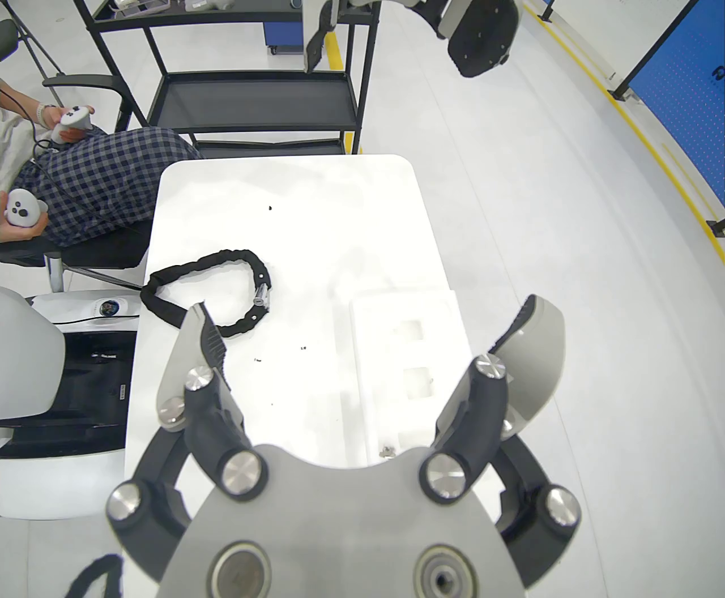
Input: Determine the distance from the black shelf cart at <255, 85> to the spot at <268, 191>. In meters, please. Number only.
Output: 0.78
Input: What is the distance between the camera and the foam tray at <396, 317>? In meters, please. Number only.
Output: 0.49
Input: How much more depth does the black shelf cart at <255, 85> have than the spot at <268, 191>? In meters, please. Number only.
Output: 0.45
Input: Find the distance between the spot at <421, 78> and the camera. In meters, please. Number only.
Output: 1.91
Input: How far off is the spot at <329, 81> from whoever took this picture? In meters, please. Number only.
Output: 1.10
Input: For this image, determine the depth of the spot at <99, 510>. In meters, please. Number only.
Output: 0.57
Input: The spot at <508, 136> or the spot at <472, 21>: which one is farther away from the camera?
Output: spot at <508, 136>
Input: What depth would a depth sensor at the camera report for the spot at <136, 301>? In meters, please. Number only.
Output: 0.73
